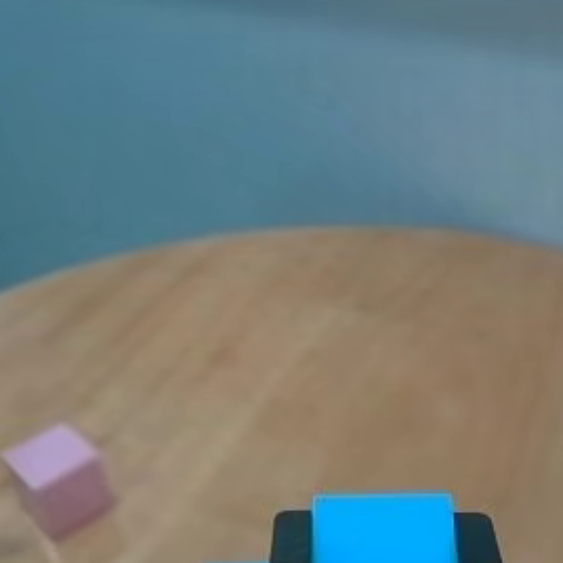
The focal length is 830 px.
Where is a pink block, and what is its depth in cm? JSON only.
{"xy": [59, 469], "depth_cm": 33.9}
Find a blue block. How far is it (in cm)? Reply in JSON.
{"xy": [385, 557], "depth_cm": 15.3}
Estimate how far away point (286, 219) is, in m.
0.68
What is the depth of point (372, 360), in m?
0.44
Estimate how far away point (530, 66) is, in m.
0.49
